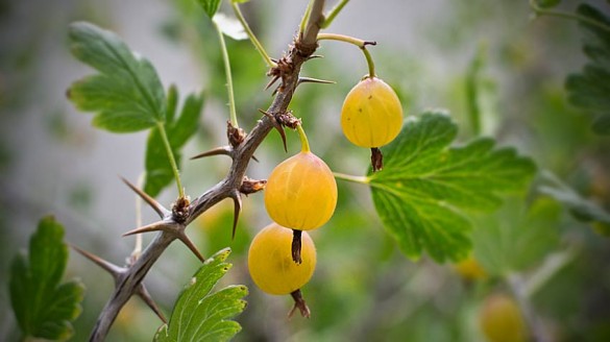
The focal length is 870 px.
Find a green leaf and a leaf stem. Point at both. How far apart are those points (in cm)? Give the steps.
Green leaf: at (441, 185), depth ≈ 16.8 cm
Leaf stem: at (227, 77), depth ≈ 15.3 cm
Gap across the image ≈ 4.4 cm
Depth gap = 16.8 - 15.3 = 1.5 cm
Distance = √(gap across the image² + depth gap²) = √(4.4² + 1.5²) = 4.6 cm
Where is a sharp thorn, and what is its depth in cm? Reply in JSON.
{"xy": [101, 263], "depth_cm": 15.3}
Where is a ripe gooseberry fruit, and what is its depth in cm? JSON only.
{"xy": [300, 193], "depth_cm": 13.2}
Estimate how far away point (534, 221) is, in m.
0.22
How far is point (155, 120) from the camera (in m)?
0.17
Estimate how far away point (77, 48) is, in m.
0.17
